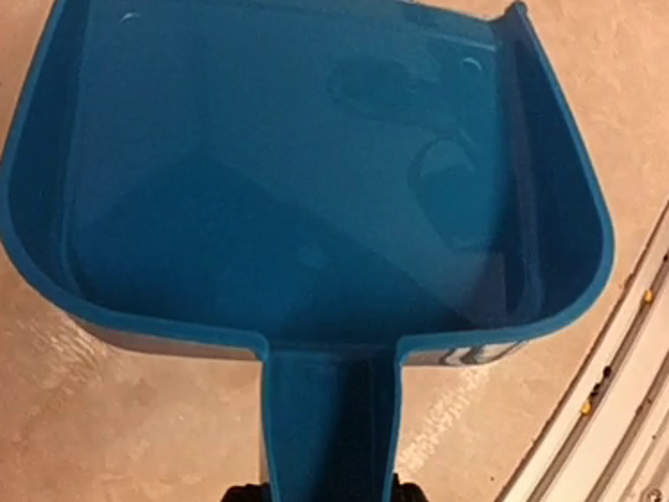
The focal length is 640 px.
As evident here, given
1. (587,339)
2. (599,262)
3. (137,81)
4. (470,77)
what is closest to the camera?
(599,262)

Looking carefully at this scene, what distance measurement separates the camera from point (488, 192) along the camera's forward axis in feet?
0.46

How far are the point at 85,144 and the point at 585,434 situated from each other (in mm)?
269

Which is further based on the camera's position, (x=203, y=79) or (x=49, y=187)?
(x=203, y=79)

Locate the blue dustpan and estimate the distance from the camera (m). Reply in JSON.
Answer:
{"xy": [296, 164], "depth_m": 0.133}

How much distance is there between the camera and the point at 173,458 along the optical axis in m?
0.26

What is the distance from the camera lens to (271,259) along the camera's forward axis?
0.12 meters

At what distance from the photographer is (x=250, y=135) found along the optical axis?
0.438 ft

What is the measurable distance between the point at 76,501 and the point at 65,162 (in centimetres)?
18.8

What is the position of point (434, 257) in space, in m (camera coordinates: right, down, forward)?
(0.021, 0.001, 0.131)

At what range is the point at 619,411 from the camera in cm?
29.7

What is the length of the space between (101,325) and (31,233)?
1.03 inches

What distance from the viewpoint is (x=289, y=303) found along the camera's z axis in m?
0.12

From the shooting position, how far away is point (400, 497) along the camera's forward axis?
0.09m

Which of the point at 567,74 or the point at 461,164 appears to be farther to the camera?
the point at 567,74

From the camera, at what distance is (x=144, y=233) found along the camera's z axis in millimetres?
119

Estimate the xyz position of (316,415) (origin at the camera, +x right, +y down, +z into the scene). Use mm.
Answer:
(-3, 25, 93)
